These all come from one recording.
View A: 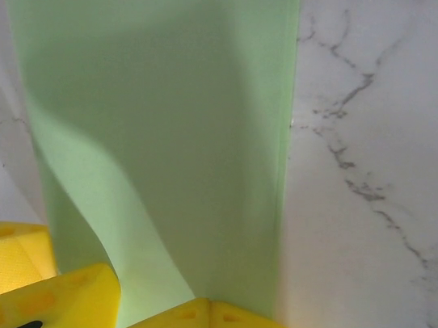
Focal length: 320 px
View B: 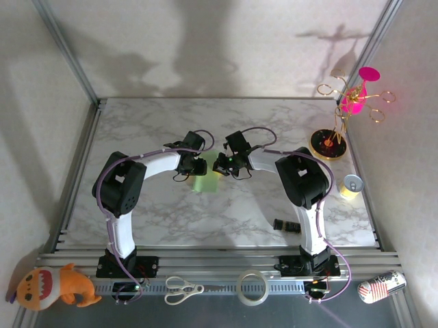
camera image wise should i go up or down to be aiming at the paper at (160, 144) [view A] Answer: up
